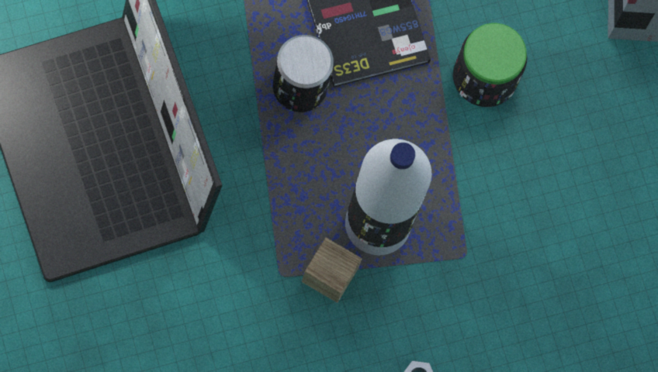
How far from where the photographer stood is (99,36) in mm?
3318

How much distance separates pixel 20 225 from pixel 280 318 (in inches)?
14.32

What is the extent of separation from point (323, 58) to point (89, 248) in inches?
15.59

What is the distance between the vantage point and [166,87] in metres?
3.183

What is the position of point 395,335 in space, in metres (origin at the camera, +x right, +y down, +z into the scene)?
(0.087, 0.197, 3.244)

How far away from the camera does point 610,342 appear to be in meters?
3.265

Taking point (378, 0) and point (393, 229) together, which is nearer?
point (393, 229)

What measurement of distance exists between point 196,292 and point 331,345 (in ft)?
0.626

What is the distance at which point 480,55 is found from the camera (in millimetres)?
3256

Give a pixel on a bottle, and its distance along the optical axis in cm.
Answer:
(387,196), 304.0 cm

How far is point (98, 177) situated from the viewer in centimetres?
326.0

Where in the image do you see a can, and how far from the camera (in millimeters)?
(303, 73), 3221 millimeters

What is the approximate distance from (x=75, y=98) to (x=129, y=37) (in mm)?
112

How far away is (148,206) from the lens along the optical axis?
3254mm

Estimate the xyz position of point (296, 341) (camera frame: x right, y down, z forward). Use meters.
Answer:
(-0.043, 0.204, 3.231)

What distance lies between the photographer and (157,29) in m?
3.131

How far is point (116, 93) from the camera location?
3297 mm
